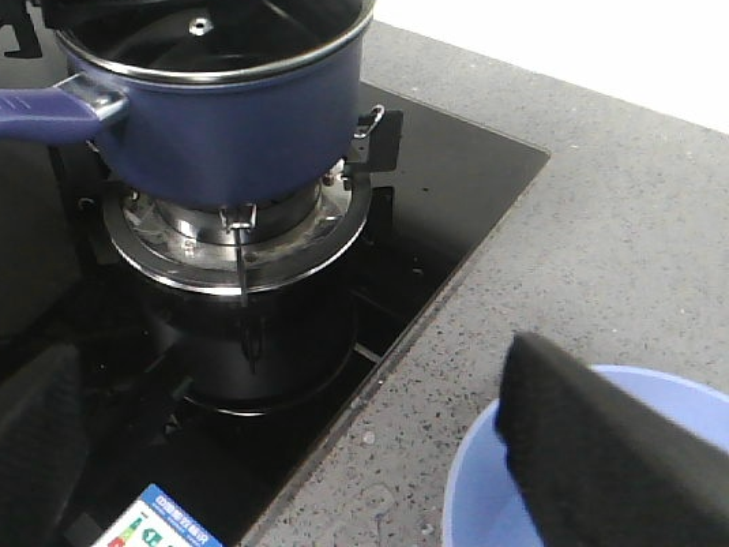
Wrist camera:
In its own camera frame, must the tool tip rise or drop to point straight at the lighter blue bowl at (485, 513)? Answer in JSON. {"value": "down"}
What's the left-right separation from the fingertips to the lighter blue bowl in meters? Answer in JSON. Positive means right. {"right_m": 0.078}
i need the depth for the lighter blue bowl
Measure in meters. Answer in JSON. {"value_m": 0.276}
